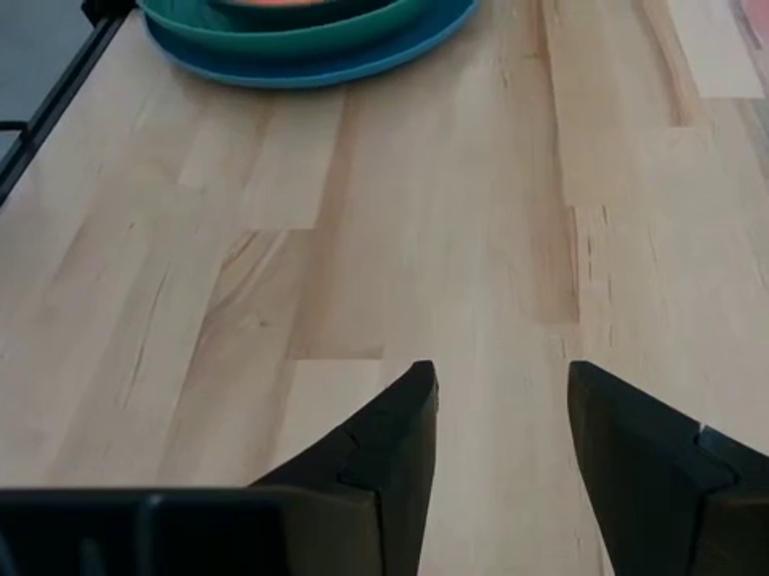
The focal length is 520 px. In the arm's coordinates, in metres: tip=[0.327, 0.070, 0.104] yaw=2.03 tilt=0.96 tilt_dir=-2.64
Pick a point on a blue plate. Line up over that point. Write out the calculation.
Blue plate: pixel (321, 72)
Spot straight below the gripper: (503, 506)
Error right in the picture ≈ -0.108 m
Error up in the picture ≈ 0.261 m
Picture right, in the arm's axes = (cos(yaw), sin(yaw)) = (cos(2.03), sin(2.03)) = (-0.443, 0.896)
Picture up, in the arm's axes = (-sin(yaw), cos(yaw)) = (-0.896, -0.443)
Move = error right × picture right + error up × picture up = -0.108 × (-0.443, 0.896) + 0.261 × (-0.896, -0.443) = (-0.186, -0.212) m
Goal = tip + move = (0.327, 0.070) + (-0.186, -0.212) = (0.141, -0.142) m
Distance to move = √((-0.186)² + (-0.212)²) = 0.282 m
Lined up before moving (within 0.02 m)? 0.282 ≥ 0.02, so no
